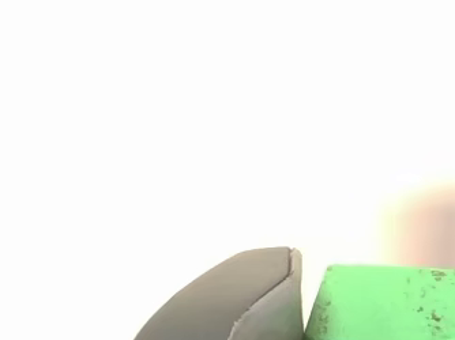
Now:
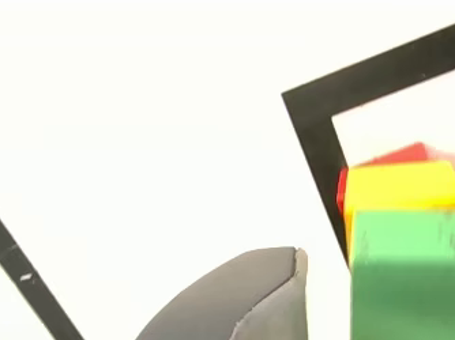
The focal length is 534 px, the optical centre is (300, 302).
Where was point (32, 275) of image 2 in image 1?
out of view
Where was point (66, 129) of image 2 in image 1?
out of view
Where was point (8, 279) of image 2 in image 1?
out of view
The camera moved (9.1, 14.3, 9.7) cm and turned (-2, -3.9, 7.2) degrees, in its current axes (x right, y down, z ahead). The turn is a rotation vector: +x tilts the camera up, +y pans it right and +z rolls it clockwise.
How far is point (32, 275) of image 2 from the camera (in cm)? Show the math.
In image 1: out of view, so can't triangulate
Estimated depth ≈ 30.7 cm
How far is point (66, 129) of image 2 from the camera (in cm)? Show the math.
In image 1: out of view, so can't triangulate
Estimated depth ≈ 26.1 cm
